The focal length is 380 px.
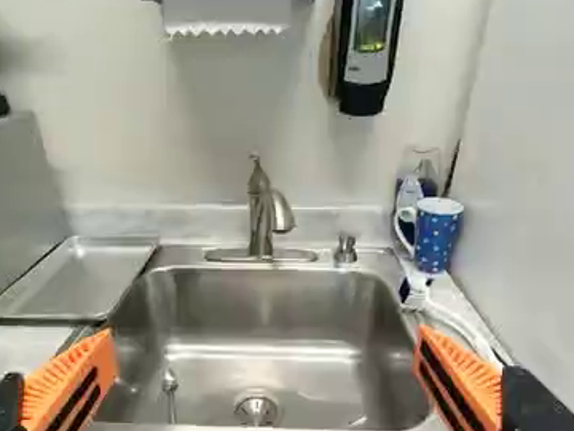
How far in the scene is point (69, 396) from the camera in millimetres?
129

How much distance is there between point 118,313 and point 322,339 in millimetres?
454

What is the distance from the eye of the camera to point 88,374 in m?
0.15

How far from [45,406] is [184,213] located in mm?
833

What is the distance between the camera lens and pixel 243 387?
78.3cm

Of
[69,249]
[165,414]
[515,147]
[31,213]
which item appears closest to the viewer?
[515,147]

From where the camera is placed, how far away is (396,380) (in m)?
0.66

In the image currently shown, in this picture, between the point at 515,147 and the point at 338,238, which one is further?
the point at 338,238

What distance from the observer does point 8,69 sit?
815 millimetres

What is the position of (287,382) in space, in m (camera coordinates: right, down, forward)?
(0.001, 0.362, 0.796)

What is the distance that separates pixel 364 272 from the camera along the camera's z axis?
832 millimetres

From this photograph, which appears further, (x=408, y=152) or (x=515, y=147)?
(x=408, y=152)

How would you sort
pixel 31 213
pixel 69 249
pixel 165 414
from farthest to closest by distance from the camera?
pixel 69 249 → pixel 31 213 → pixel 165 414

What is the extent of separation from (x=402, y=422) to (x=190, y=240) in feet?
2.02

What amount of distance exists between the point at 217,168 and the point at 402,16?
19.31 inches

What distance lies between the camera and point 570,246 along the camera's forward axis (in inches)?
19.76

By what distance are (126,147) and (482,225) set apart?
0.77m

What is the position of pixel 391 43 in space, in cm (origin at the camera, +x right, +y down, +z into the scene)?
(18.6, -30.7, 73.5)

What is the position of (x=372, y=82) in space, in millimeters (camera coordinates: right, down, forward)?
(157, -246, 752)

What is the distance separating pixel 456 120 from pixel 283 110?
0.38 meters

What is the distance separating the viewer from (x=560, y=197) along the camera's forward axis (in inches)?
20.81

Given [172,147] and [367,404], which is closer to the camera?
[367,404]

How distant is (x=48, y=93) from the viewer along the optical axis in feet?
2.75
